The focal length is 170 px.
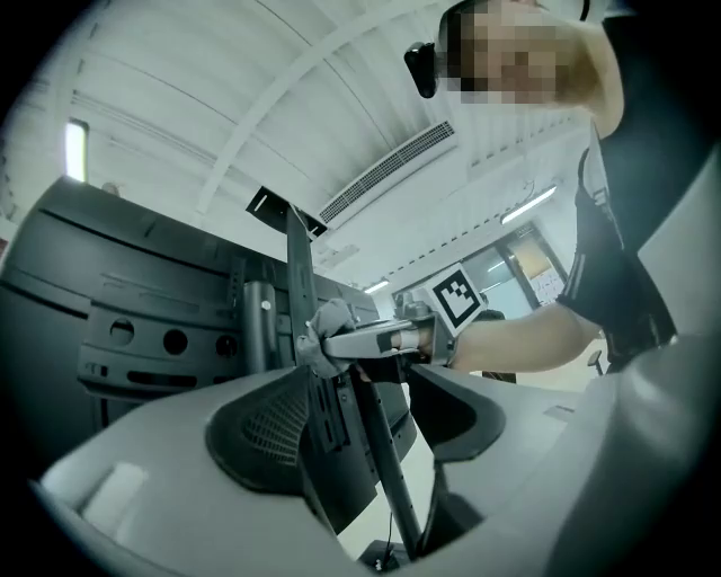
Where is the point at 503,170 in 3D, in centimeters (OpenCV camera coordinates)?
(178.4, -142.0, 150.7)

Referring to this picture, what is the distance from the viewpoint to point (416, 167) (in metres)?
1.265

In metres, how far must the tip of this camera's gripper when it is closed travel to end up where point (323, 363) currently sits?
0.082

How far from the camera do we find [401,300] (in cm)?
23.3

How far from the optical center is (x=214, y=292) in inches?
10.75

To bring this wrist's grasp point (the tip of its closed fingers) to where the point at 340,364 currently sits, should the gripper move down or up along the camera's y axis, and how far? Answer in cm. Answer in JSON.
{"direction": "down", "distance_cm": 3.3}

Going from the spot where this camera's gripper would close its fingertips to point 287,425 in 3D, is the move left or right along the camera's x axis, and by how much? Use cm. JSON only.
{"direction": "left", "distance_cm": 4.4}

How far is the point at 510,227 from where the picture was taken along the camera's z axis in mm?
2831

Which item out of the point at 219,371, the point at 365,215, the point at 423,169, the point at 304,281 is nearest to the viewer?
the point at 219,371

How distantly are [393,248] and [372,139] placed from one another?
190.3cm

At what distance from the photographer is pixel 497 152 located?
4.772 ft

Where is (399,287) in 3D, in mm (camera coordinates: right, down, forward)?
(957, 83, 4042)

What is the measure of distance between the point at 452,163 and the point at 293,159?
1404mm

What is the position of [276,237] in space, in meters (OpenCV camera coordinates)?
(-1.018, -0.580, 1.928)

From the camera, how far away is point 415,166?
1.251 m

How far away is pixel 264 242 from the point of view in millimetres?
1927

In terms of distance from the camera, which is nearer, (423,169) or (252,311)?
(252,311)

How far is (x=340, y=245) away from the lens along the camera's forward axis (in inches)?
76.58

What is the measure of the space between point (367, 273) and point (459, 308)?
3384 mm

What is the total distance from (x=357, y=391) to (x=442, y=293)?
0.910 ft

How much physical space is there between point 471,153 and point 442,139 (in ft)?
2.851

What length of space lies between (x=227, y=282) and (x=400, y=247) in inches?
115.73

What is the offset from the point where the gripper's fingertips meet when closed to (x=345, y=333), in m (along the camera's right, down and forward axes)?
(-0.024, 0.000, 0.072)

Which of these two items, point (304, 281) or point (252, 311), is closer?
point (252, 311)

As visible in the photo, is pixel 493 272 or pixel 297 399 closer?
pixel 297 399

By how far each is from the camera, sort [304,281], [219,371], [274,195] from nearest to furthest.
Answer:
[219,371] < [304,281] < [274,195]

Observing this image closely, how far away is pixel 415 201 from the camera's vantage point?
1.606 meters
